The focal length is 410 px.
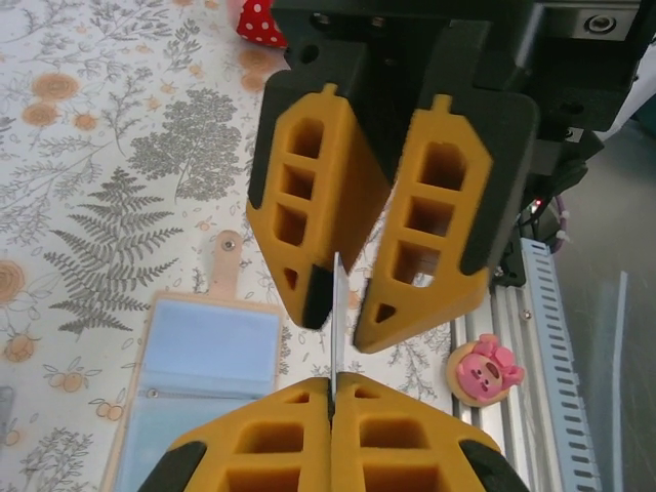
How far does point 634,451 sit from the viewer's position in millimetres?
361

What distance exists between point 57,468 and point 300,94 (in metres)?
0.281

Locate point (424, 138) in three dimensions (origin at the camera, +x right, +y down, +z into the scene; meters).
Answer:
(0.023, -0.024, 0.092)

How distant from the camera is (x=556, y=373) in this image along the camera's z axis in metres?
0.379

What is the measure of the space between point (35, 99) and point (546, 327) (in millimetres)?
552

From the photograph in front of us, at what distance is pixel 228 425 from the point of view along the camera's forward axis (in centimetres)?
6.8

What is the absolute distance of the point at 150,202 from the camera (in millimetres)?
362

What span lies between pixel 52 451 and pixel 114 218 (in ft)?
0.590

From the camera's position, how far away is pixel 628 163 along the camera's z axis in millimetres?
606

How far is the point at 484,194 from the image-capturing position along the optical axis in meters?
0.087

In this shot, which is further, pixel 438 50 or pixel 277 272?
pixel 277 272

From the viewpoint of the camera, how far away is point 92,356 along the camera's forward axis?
0.944 feet

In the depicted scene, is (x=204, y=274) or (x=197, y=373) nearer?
(x=197, y=373)

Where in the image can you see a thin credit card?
[335, 308]

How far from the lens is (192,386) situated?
0.288 meters

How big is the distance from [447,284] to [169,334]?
10.12 inches

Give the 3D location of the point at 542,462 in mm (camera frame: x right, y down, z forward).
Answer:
(182, 180, 332)

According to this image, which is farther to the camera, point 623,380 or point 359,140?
point 623,380
